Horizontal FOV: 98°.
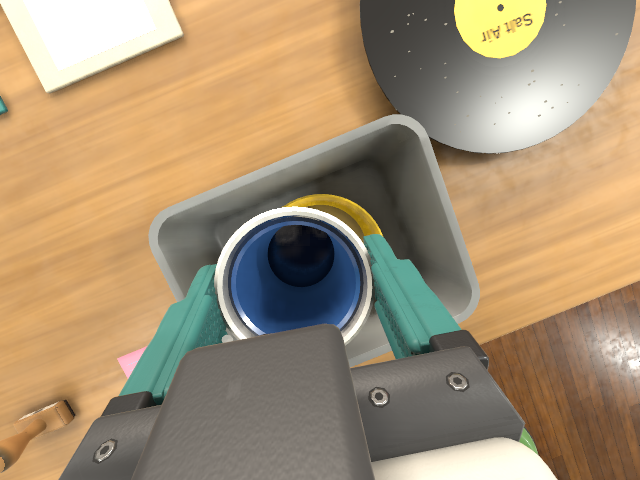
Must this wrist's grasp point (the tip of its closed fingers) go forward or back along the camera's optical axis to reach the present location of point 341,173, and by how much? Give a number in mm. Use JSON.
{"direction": "forward", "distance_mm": 185}

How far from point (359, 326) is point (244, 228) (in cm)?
7.5

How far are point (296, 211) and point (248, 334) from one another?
0.07 metres

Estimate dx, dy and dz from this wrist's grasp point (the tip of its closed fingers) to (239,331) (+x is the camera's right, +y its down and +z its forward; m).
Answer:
(-0.027, 0.029, -0.016)

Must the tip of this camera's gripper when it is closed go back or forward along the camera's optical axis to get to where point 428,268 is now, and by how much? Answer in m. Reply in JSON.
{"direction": "forward", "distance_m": 0.172}

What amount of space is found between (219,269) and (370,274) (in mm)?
74

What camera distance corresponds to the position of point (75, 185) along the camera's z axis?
1.103 ft

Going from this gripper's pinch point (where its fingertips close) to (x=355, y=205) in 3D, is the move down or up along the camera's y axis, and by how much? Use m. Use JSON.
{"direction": "up", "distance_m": 0.053}

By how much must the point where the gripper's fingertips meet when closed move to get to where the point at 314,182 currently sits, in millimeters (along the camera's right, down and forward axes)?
(7, -87, 184)

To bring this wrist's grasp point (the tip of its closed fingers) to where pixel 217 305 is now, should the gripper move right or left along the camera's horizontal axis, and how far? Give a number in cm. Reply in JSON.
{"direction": "left", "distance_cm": 3.6}

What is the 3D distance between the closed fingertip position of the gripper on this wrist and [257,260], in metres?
0.05

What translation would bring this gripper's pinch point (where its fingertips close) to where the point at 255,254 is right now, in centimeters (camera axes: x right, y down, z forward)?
(-2.8, -0.8, 2.4)

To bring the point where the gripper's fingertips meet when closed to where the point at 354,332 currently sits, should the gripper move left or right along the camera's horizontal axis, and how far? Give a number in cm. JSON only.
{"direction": "right", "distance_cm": 3.1}

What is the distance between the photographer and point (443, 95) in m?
0.31

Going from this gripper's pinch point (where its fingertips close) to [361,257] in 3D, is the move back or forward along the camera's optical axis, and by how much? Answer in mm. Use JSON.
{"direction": "back", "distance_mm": 18}

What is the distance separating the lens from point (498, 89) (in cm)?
30.8

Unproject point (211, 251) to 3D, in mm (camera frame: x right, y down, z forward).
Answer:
(-126, 13, 326)

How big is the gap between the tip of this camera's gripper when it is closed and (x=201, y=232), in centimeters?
19.9

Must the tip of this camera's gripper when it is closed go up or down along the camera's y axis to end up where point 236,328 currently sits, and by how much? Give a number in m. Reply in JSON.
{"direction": "down", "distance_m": 0.027}

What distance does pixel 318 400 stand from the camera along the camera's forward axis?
41 mm
